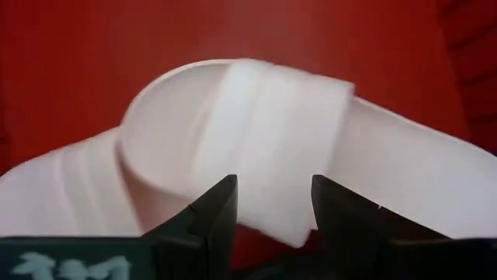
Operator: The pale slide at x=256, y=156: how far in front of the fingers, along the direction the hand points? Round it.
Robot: 3 cm
